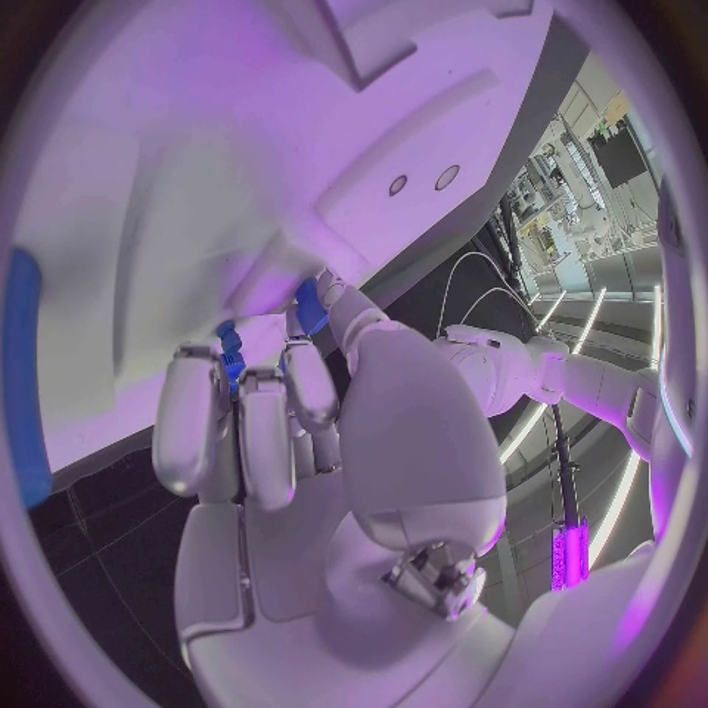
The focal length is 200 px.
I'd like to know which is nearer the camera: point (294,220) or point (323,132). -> Point (323,132)
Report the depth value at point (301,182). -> Approximately 0.067 metres
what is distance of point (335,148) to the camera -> Approximately 0.061 metres
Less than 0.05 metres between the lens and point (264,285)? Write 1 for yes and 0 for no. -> 0
